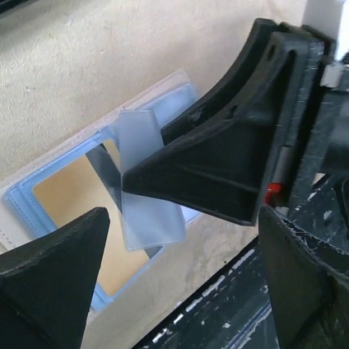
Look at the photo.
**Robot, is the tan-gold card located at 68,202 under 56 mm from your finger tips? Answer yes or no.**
no

